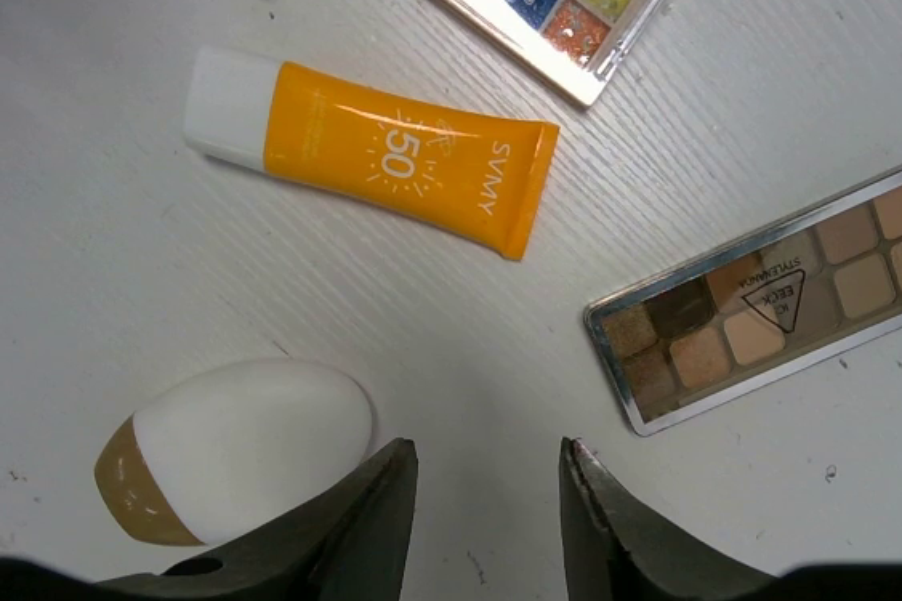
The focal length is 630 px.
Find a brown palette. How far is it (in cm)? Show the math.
Position in the image: (849, 270)
Edge pixels: (759, 234), (813, 359)
Span in pixels = sqrt((813 - 759)**2 + (359 - 234)**2) = 136 px
Physical span ~ 5.0 cm
Depth = focal length * physical span / span in pixels = 630 * 5.0 / 136 = 23.2 cm
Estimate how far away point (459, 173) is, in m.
0.204
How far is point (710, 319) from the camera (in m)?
0.224
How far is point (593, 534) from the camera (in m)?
0.092
